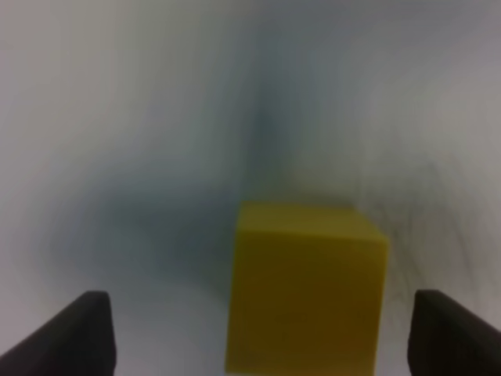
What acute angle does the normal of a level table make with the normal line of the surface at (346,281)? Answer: around 0°
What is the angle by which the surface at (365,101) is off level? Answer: around 0°
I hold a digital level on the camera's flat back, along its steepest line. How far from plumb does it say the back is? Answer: around 81°
